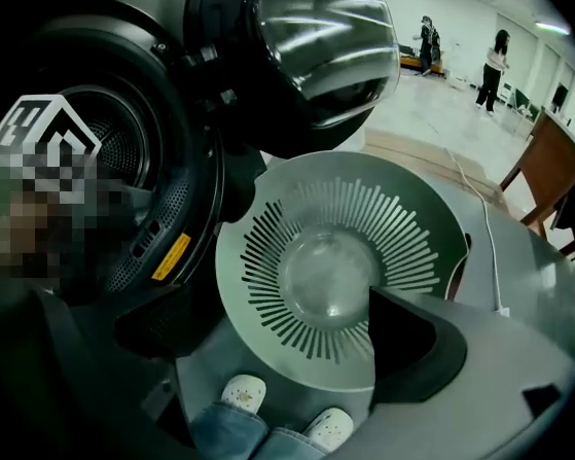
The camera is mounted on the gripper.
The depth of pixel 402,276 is 286 millimetres.
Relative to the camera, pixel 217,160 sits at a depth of 243 millimetres.
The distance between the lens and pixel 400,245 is 291 millimetres.
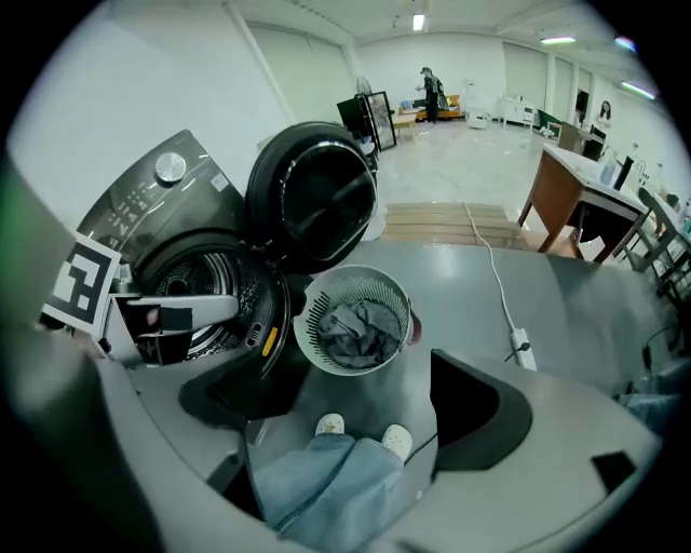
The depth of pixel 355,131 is 2099 millimetres.
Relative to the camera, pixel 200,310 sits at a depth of 115 millimetres.
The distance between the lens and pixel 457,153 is 1911 millimetres.
